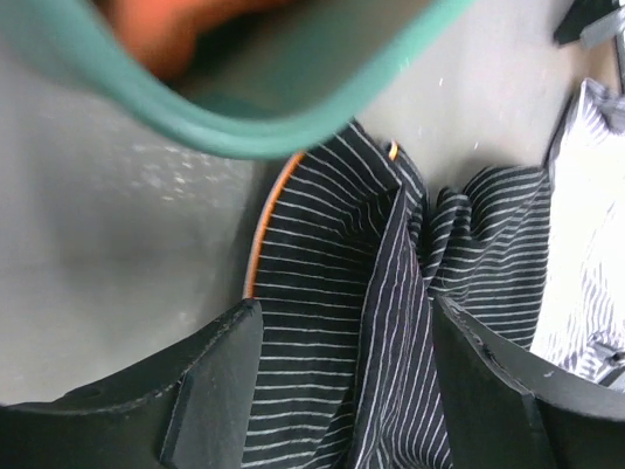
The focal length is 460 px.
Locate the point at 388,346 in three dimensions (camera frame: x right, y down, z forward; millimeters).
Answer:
(30, 44, 174)

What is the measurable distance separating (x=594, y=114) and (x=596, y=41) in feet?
0.18

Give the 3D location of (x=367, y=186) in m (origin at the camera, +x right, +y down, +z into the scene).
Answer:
(0.022, -0.019, 0.180)

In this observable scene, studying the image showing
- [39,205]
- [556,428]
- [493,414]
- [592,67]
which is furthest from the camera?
[592,67]

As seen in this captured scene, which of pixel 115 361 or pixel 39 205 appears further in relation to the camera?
pixel 115 361

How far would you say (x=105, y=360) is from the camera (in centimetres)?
14.4

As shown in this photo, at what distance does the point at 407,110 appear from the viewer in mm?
204

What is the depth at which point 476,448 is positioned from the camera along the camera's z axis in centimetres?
9.3

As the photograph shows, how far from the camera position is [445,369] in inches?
4.85

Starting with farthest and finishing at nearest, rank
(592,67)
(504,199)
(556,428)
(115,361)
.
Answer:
(592,67), (504,199), (115,361), (556,428)

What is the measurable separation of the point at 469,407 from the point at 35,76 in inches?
5.21

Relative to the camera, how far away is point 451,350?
116 millimetres

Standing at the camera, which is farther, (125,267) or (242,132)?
(125,267)

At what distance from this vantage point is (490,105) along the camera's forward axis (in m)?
0.24

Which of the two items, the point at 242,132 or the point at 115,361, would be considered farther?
the point at 115,361

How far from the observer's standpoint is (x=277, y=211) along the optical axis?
162 mm

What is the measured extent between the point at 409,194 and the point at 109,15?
0.13 m

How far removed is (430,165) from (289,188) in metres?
0.09

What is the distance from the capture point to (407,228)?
0.20 metres

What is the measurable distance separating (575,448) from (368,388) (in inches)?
4.86

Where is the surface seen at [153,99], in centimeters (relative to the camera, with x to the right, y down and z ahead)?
(-1.9, -1.6, 5.6)

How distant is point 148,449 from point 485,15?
0.783 feet

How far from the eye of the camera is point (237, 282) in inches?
6.61
